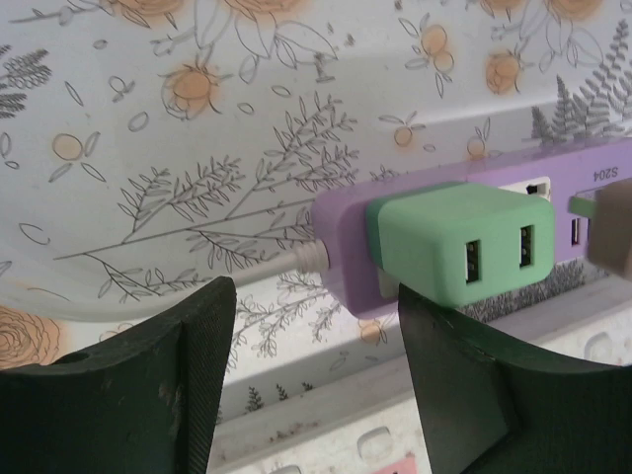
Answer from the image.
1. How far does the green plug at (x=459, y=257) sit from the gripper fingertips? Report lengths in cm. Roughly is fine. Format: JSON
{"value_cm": 6}
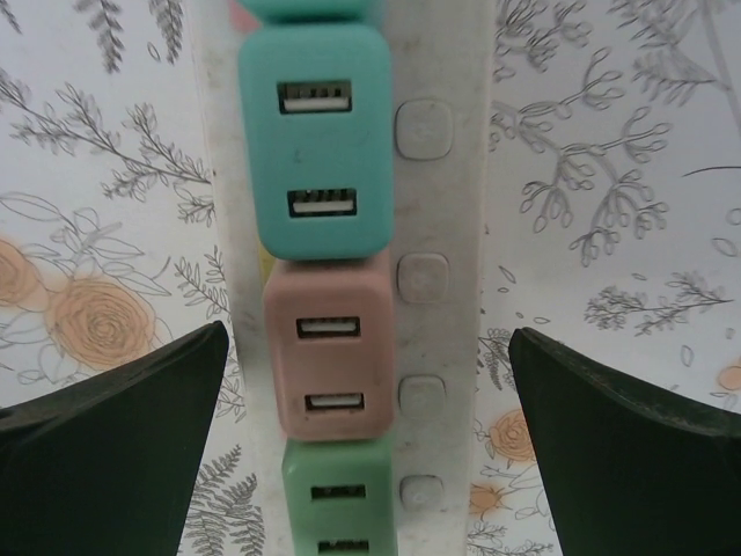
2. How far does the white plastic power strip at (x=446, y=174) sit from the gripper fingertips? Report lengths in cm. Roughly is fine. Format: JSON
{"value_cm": 6}
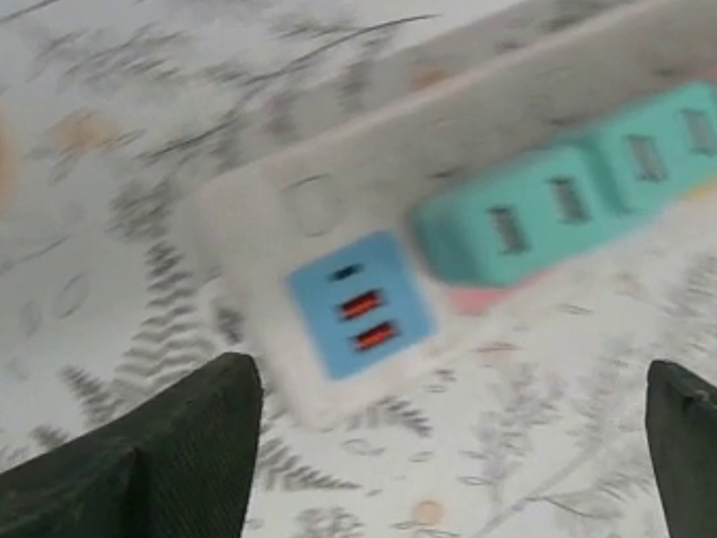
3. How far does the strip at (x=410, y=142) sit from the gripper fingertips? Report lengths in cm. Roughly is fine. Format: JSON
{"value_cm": 11}
